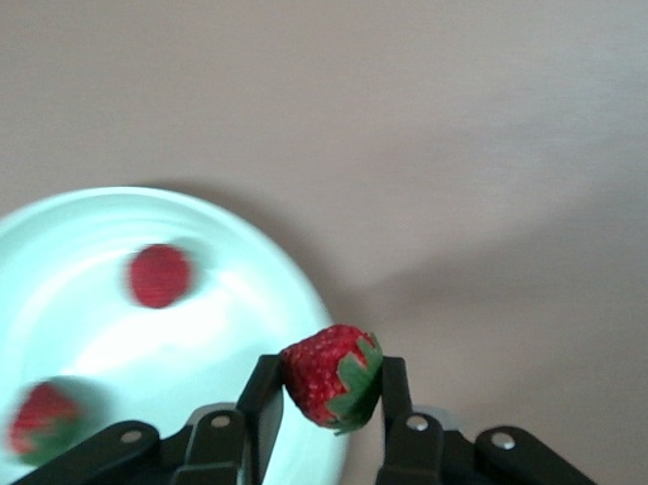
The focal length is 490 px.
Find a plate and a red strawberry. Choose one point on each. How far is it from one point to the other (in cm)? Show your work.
Plate: at (44, 307), depth ≈ 23.9 cm
Red strawberry: at (330, 370), depth ≈ 14.2 cm
Offset across the image ≈ 14.7 cm
Depth offset = 23.9 - 14.2 = 9.7 cm
Straight-line distance = √(offset across the image² + depth offset²) = √(14.7² + 9.7²) = 17.6 cm
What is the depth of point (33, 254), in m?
0.232
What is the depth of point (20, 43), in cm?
25.0
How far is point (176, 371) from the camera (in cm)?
23.9
